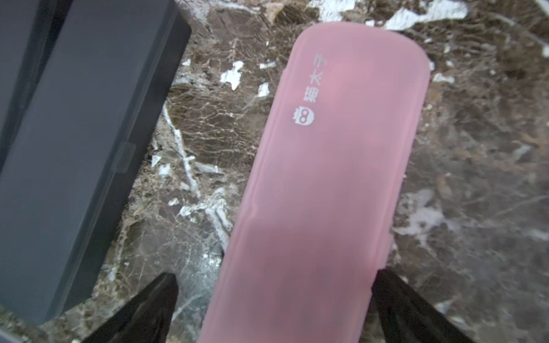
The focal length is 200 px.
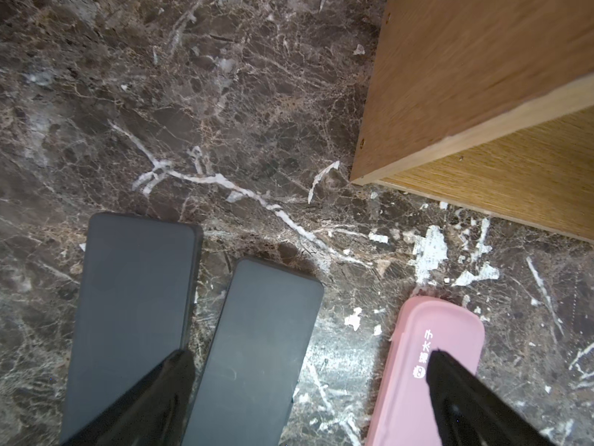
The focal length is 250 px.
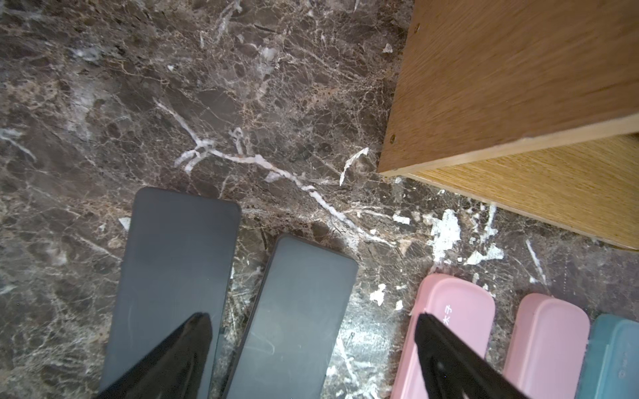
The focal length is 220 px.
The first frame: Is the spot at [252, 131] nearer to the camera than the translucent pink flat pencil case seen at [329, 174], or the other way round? the translucent pink flat pencil case seen at [329, 174]
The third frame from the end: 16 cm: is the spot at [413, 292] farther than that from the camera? no
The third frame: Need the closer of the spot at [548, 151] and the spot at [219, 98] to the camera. the spot at [219, 98]
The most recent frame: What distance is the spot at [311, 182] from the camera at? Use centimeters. 19.5 cm
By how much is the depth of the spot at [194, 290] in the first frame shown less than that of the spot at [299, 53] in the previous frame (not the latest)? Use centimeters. 7.6 cm
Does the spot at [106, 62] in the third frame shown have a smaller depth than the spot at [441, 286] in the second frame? yes
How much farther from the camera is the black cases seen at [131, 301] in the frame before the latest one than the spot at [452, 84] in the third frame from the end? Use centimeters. 5.2 cm
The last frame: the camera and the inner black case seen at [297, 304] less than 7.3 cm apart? no
